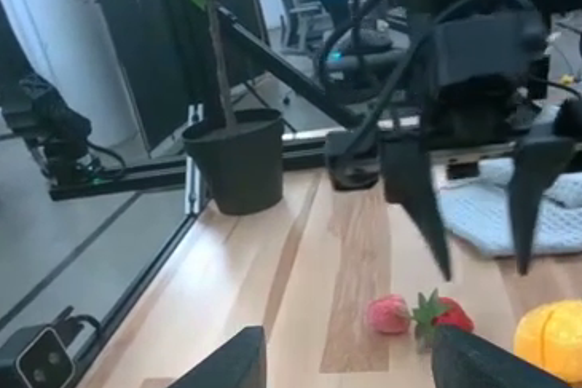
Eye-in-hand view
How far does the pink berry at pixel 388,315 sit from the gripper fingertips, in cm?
25.6 cm
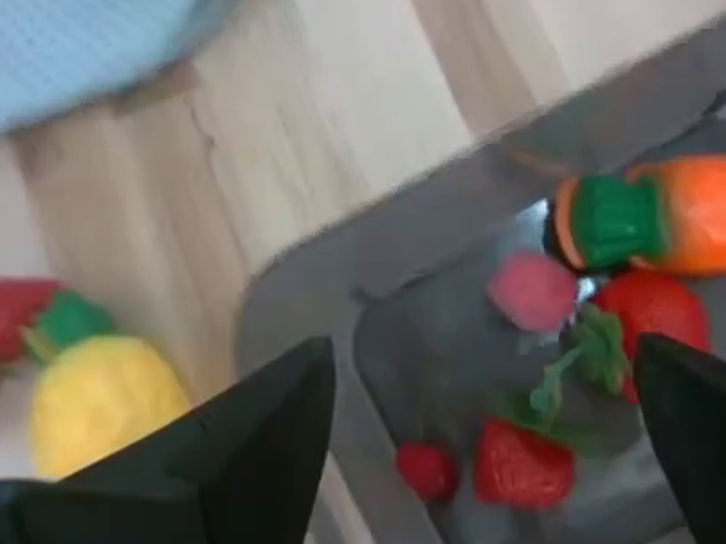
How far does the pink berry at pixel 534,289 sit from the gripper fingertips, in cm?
9.0 cm
